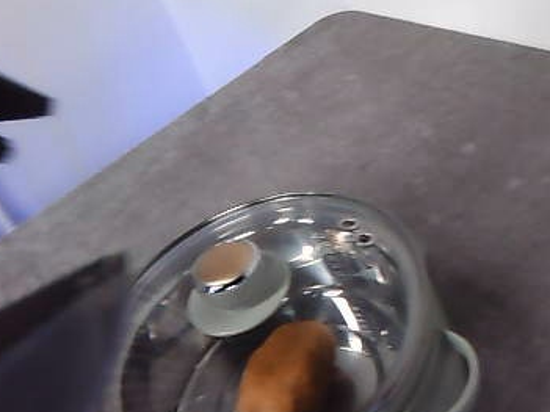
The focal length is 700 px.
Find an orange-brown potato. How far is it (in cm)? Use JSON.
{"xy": [287, 373], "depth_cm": 47.7}
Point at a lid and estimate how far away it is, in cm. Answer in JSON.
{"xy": [180, 393], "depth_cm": 52.6}
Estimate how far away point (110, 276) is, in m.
0.118
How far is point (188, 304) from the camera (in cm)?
46.6
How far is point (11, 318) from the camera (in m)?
0.098
